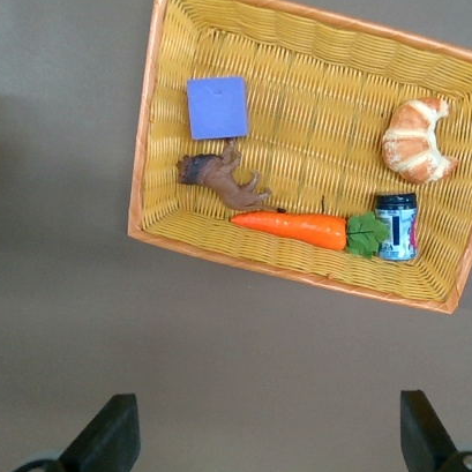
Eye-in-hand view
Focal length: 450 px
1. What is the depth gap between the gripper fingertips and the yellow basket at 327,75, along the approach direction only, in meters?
Counting only the direction the gripper points, the yellow basket at 327,75 is ahead of the jaw tips by 0.387 meters.
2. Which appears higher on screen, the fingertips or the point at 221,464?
The fingertips are higher in the image.
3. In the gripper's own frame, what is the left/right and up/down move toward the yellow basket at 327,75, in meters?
The sideways and vertical offset from the gripper's axis to the yellow basket at 327,75 is 0.046 meters to the right and 0.205 meters up.
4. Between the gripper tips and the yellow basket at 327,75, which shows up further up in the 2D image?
The yellow basket at 327,75 is further up in the 2D image.
